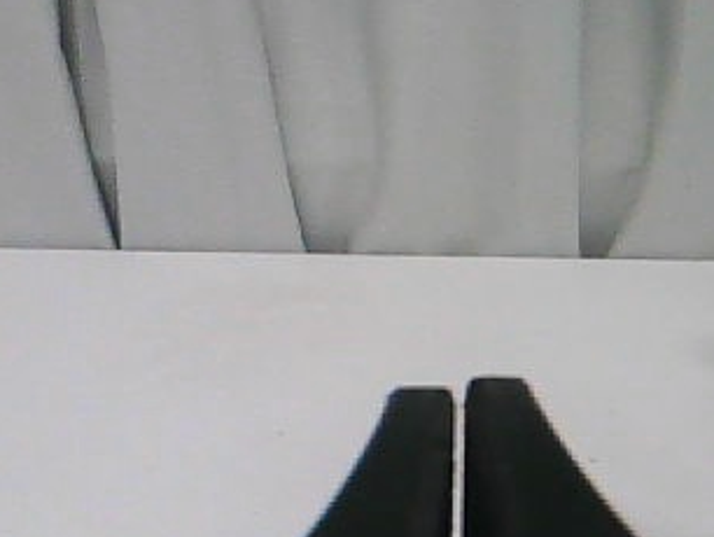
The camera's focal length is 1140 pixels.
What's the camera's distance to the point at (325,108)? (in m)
0.688m
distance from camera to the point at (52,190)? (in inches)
28.6in
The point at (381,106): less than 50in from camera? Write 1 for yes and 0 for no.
1
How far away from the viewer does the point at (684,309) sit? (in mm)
646mm
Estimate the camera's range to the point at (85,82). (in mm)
717mm
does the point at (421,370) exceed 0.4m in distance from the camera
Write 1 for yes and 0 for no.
1
